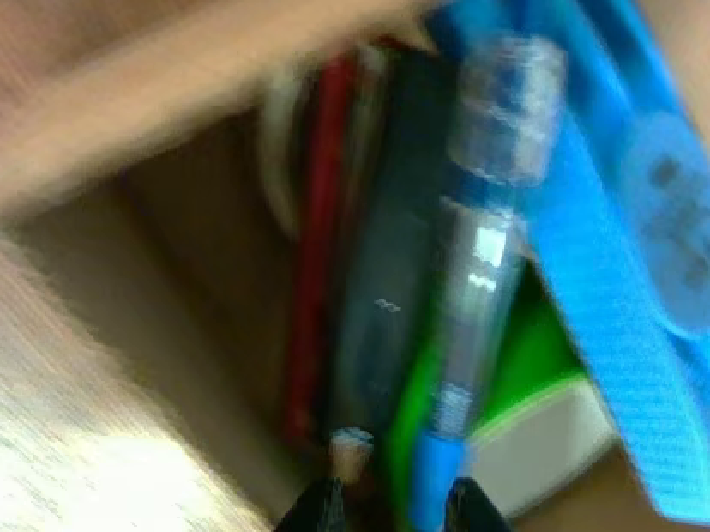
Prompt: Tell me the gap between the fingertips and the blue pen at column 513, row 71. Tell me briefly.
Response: 3.1 inches.

